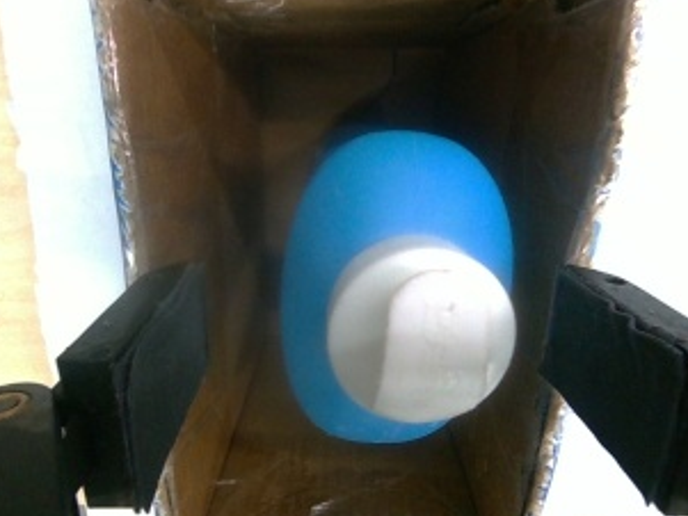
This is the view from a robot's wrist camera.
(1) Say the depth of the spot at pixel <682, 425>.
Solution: Approximately 6.6 cm.
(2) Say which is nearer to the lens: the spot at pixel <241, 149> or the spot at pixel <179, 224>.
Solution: That's the spot at pixel <179, 224>.
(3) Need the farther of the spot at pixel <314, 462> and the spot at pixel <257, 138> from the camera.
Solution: The spot at pixel <257, 138>, I'd say.
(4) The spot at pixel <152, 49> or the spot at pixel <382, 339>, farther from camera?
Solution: The spot at pixel <152, 49>, by depth.
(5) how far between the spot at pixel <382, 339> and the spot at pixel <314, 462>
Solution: It's about 11.9 cm.
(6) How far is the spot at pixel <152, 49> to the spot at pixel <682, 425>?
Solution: I get 11.9 cm.
